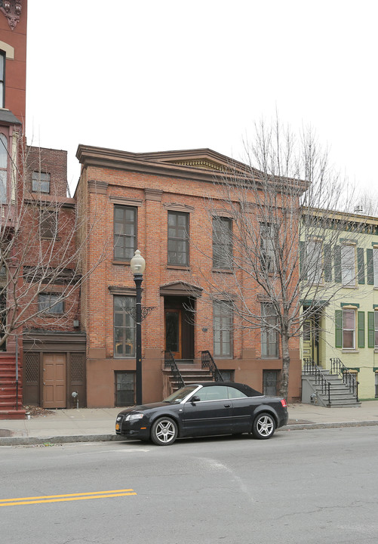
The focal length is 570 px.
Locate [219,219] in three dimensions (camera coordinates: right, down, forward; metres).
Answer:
(1.09, -1.89, 20.44)

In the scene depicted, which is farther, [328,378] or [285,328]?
[328,378]

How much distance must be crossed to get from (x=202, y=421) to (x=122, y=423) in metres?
1.78

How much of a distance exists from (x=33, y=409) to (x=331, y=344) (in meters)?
13.4

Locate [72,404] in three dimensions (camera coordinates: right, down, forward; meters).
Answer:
(-3.97, 4.52, 19.38)

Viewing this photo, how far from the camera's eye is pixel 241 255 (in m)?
20.0

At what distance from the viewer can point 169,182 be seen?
21688 mm

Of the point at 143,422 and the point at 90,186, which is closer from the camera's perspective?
the point at 143,422

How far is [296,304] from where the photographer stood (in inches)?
755

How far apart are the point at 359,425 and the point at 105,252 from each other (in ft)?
32.8

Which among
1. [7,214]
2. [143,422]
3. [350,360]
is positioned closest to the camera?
[143,422]

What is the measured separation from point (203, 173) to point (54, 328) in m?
8.17

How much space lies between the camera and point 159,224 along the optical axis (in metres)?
21.2

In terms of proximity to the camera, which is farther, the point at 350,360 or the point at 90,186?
the point at 350,360

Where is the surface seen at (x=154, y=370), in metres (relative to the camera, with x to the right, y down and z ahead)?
(-1.26, 3.59, 20.66)

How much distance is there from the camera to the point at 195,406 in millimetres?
12766

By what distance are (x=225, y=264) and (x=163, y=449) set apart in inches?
421

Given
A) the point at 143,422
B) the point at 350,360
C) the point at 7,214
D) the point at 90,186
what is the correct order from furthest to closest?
1. the point at 350,360
2. the point at 90,186
3. the point at 7,214
4. the point at 143,422

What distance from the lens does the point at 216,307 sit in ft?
72.9

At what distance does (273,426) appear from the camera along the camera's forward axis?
1352 centimetres

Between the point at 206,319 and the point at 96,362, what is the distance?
456 cm

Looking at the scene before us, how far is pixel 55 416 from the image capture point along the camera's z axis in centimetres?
1716

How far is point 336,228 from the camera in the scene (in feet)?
60.2
